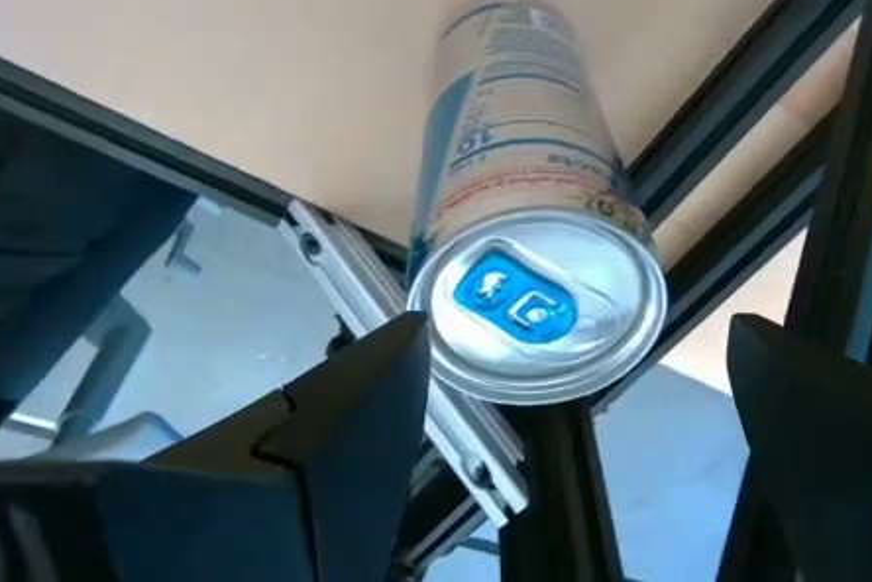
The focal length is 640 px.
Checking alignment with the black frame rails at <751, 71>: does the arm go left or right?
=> Right
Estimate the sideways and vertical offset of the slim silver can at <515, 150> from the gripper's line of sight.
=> Left 1.3 centimetres; up 2.5 centimetres
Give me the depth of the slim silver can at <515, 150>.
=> Approx. 13.3 centimetres
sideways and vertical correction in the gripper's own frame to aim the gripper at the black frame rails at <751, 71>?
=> Right 6.8 centimetres; up 3.0 centimetres
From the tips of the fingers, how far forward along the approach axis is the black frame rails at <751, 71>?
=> Approx. 13.4 centimetres
